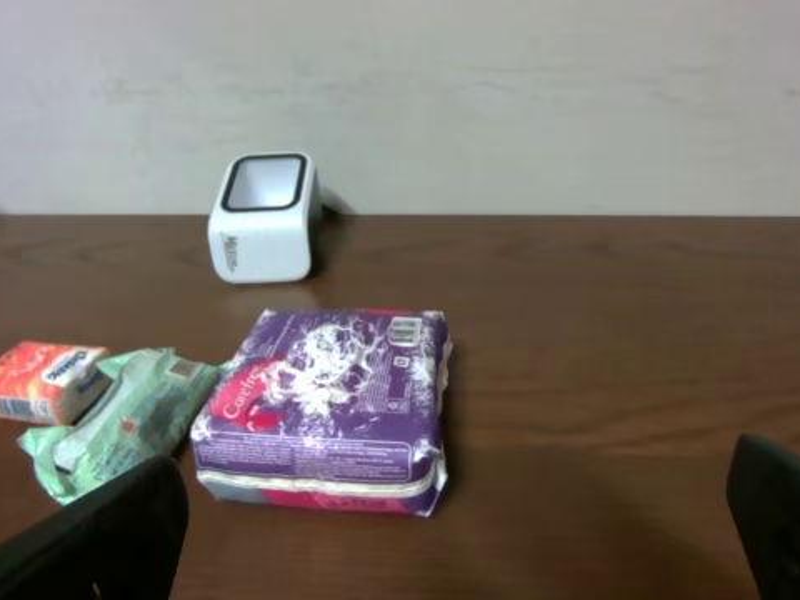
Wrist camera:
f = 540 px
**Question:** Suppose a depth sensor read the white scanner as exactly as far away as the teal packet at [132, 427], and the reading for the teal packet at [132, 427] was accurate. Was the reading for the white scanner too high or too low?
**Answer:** Too low.

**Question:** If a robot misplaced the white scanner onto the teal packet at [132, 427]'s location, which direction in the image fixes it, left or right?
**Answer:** Right.

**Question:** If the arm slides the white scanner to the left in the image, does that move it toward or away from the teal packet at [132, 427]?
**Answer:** Toward.

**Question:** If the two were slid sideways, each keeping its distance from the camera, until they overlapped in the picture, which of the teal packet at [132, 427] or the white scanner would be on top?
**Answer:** The teal packet.

